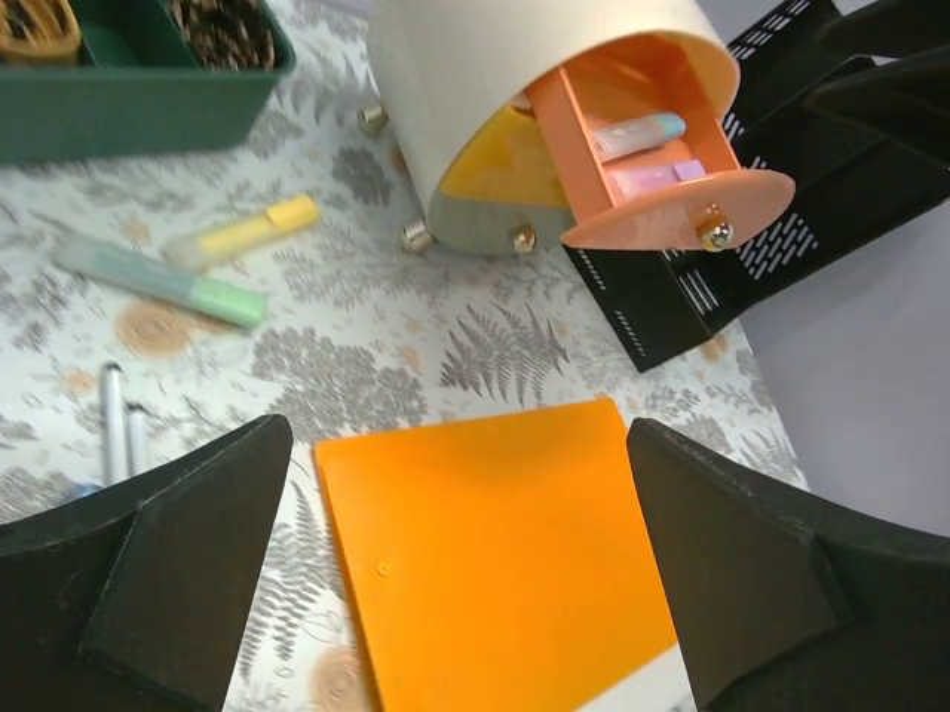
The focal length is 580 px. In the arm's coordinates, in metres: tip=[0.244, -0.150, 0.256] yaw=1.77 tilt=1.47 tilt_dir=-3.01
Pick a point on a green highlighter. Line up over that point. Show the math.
Green highlighter: at (107, 263)
Going straight down, the gripper lands at: (220, 584)
Gap right in the picture ~ -0.107 m
Gap up in the picture ~ 0.163 m
Picture right, in the arm's axes = (cos(yaw), sin(yaw)) = (cos(1.77), sin(1.77)) = (-0.198, 0.980)
Picture up, in the arm's axes = (-sin(yaw), cos(yaw)) = (-0.980, -0.198)
Move = gap right * picture right + gap up * picture up = -0.107 * (-0.198, 0.980) + 0.163 * (-0.980, -0.198) = (-0.139, -0.137) m
Goal = tip + move = (0.244, -0.150) + (-0.139, -0.137) = (0.105, -0.287) m
Distance to move = sqrt((-0.139)**2 + (-0.137)**2) = 0.195 m
Lined up to begin with (within 0.02 m)? 0.195 >= 0.02, so no
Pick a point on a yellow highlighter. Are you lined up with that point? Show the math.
Yellow highlighter: at (196, 252)
Going straight down, the gripper lands at: (220, 584)
Gap right in the picture ~ -0.064 m
Gap up in the picture ~ 0.193 m
Picture right, in the arm's axes = (cos(yaw), sin(yaw)) = (cos(1.77), sin(1.77)) = (-0.198, 0.980)
Picture up, in the arm's axes = (-sin(yaw), cos(yaw)) = (-0.980, -0.198)
Move = gap right * picture right + gap up * picture up = -0.064 * (-0.198, 0.980) + 0.193 * (-0.980, -0.198) = (-0.176, -0.101) m
Goal = tip + move = (0.244, -0.150) + (-0.176, -0.101) = (0.068, -0.251) m
Distance to move = sqrt((-0.176)**2 + (-0.101)**2) = 0.203 m
Lined up (within 0.02 m)? 0.203 >= 0.02, so no
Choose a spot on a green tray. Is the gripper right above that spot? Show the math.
Green tray: at (137, 97)
Going straight down, the gripper lands at: (220, 584)
Gap right in the picture ~ -0.123 m
Gap up in the picture ~ 0.242 m
Picture right, in the arm's axes = (cos(yaw), sin(yaw)) = (cos(1.77), sin(1.77)) = (-0.198, 0.980)
Picture up, in the arm's axes = (-sin(yaw), cos(yaw)) = (-0.980, -0.198)
Move = gap right * picture right + gap up * picture up = -0.123 * (-0.198, 0.980) + 0.242 * (-0.980, -0.198) = (-0.213, -0.168) m
Goal = tip + move = (0.244, -0.150) + (-0.213, -0.168) = (0.031, -0.318) m
Distance to move = sqrt((-0.213)**2 + (-0.168)**2) = 0.271 m
Lined up (within 0.02 m)? 0.271 >= 0.02, so no
